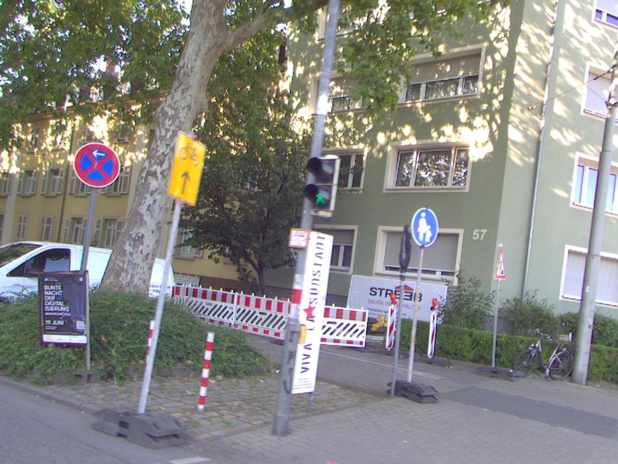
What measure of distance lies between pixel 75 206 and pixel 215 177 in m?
18.3

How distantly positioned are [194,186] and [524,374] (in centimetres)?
995

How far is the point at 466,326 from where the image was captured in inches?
554

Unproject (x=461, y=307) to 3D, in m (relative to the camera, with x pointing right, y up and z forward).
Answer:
(4.03, -1.89, 14.13)

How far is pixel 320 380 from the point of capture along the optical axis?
9.40 metres

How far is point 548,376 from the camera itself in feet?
41.3

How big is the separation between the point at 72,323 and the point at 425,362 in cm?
883

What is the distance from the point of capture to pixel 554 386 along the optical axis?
11803 mm

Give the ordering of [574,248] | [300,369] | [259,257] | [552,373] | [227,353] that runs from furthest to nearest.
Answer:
[259,257]
[574,248]
[552,373]
[227,353]
[300,369]

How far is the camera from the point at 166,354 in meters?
8.18

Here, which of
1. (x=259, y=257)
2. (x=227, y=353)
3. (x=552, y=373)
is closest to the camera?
(x=227, y=353)

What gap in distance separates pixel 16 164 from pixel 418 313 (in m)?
32.5

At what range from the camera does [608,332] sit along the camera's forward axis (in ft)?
47.6

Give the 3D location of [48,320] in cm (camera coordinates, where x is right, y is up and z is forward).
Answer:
(-334, -110, 703)

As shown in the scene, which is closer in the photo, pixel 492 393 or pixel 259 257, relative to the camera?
pixel 492 393

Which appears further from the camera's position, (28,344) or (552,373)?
(552,373)

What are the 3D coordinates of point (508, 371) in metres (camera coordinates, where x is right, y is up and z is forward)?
(4.47, -3.00, 11.86)

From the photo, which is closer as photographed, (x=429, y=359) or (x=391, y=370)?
(x=391, y=370)

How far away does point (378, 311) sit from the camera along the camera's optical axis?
17.5m

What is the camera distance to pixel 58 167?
34847 mm

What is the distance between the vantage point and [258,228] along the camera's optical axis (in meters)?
18.3

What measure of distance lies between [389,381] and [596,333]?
7.92m

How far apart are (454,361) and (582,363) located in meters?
3.02
